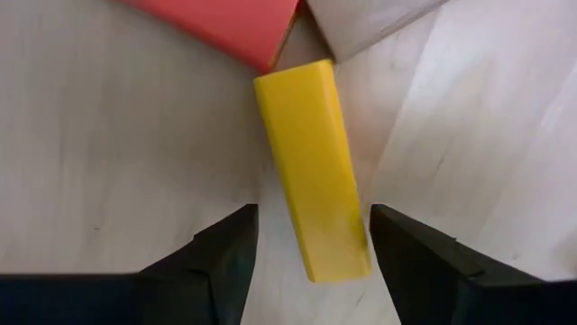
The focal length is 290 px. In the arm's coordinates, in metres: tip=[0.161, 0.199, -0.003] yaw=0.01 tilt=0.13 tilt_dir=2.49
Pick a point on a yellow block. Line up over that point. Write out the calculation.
Yellow block: pixel (311, 166)
Spot straight below the gripper: (318, 213)
Offset right in the picture ≈ -0.003 m
Offset up in the picture ≈ 0.023 m
Picture right, in the arm's axes = (cos(yaw), sin(yaw)) = (cos(0.01), sin(0.01)) = (1.000, 0.010)
Picture up, in the arm's axes = (-sin(yaw), cos(yaw)) = (-0.010, 1.000)
Move = offset right × picture right + offset up × picture up = -0.003 × (1.000, 0.010) + 0.023 × (-0.010, 1.000) = (-0.003, 0.023) m
New position = tip + move = (0.161, 0.199) + (-0.003, 0.023) = (0.158, 0.222) m
Distance to move = √((-0.003)² + 0.023²) = 0.023 m
Lined up before moving (within 0.02 m)? 0.023 ≥ 0.02, so no
